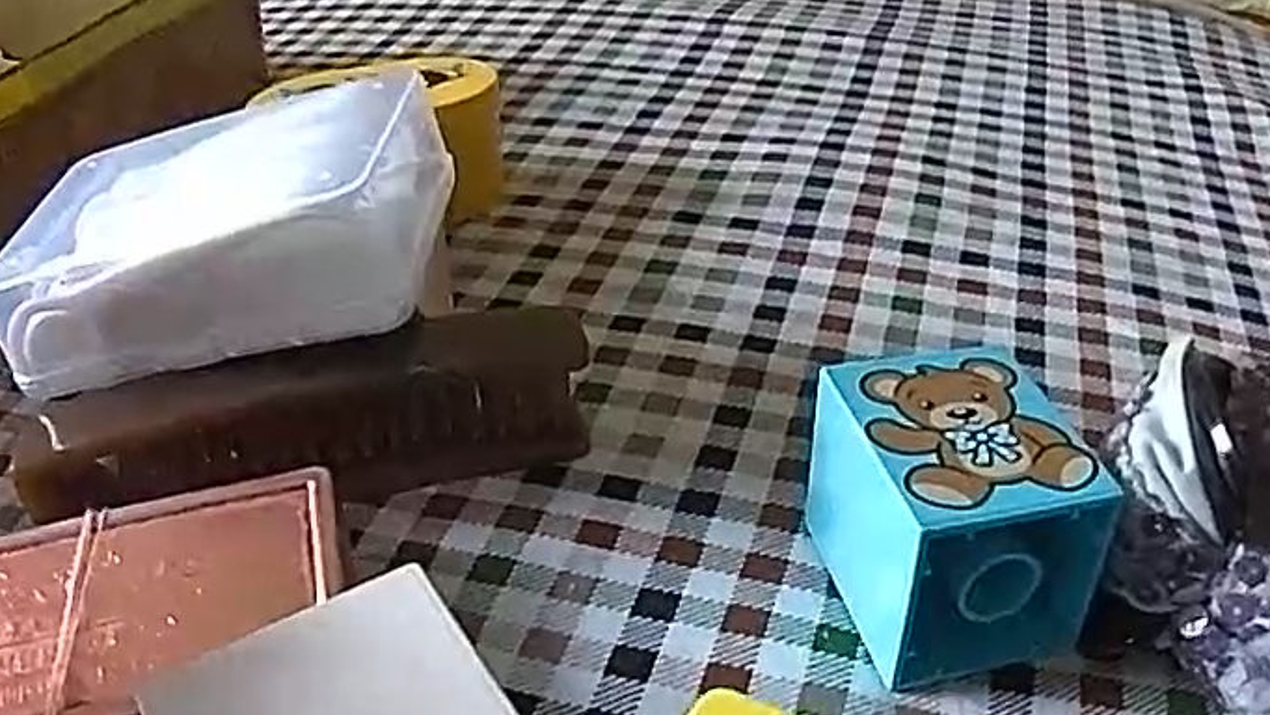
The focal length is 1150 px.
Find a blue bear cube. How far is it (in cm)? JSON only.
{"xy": [959, 509], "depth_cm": 14.5}
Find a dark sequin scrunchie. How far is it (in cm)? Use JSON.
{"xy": [1248, 565], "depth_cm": 14.7}
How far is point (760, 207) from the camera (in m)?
0.270
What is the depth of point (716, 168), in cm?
28.7
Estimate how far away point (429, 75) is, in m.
0.256
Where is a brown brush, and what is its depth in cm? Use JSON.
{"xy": [308, 425], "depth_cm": 17.3}
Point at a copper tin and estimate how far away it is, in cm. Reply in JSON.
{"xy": [112, 630], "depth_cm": 13.8}
